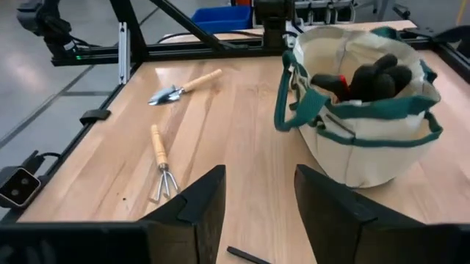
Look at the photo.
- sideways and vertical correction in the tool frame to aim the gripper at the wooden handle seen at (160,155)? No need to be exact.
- Move 0.13 m left and 0.11 m down.
